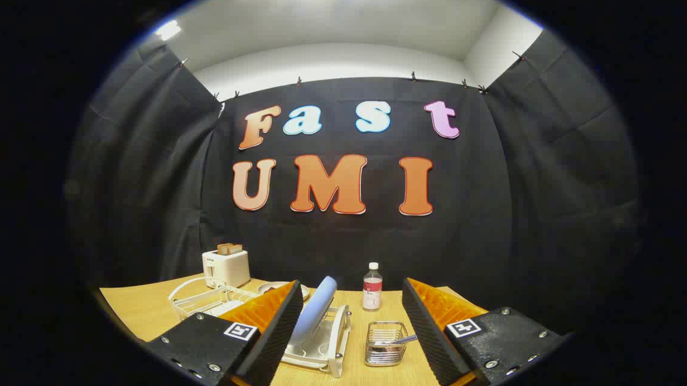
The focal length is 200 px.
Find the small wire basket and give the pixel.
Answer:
[384,344]

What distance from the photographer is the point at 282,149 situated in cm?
97.1

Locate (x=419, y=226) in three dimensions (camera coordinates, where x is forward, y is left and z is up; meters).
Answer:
(0.794, -0.328, -0.162)

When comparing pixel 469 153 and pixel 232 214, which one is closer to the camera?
pixel 469 153

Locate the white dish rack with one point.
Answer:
(332, 350)

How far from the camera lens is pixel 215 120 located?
1.076 m

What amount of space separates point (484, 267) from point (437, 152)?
679 mm

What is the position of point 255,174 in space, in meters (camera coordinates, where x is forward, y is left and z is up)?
(0.959, 0.458, 0.112)

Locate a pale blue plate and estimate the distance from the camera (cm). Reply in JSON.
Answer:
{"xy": [316, 311], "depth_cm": 25.7}

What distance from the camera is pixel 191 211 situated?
0.889 m

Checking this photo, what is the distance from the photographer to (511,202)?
0.722 meters

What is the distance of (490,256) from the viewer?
2.271 feet

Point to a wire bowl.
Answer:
(199, 299)

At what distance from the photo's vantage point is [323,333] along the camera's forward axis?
34.2 cm

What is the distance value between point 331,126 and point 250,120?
0.542 meters

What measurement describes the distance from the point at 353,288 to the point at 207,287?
612mm

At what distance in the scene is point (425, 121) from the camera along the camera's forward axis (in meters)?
0.906

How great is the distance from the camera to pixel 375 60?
1185 millimetres

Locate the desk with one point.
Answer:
[140,308]

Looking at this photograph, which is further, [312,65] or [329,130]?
[312,65]

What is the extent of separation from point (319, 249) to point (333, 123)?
0.708 meters

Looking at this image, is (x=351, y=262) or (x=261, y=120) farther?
(x=261, y=120)
